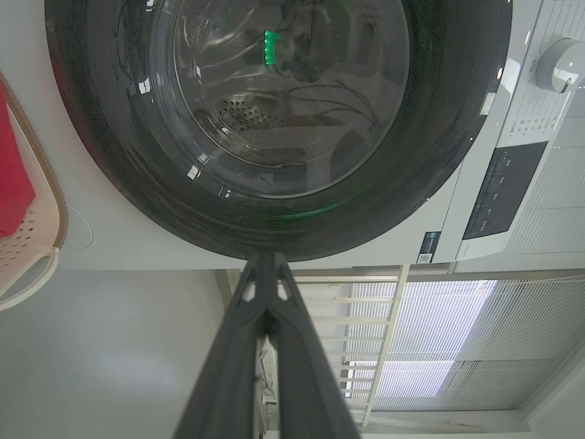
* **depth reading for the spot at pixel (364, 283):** 1.808 m
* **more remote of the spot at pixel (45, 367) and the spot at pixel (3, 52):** The spot at pixel (45, 367)
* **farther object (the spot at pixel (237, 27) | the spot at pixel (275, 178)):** The spot at pixel (275, 178)
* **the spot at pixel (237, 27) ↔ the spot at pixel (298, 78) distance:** 0.096 m
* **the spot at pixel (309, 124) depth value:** 0.436 m
